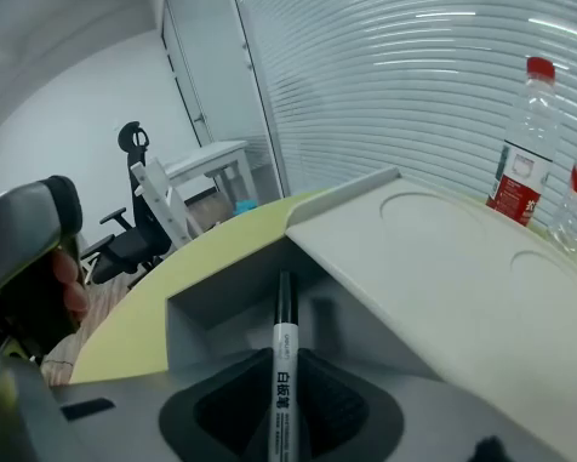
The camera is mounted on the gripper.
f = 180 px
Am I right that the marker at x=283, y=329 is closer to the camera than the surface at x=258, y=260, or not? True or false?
true

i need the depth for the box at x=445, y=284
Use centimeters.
about 7.3 cm

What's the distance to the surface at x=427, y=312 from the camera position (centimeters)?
about 6.5 cm

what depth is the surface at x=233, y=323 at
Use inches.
about 5.9 in

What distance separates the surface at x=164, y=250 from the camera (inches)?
about 43.0 in

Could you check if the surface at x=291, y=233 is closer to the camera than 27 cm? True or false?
true

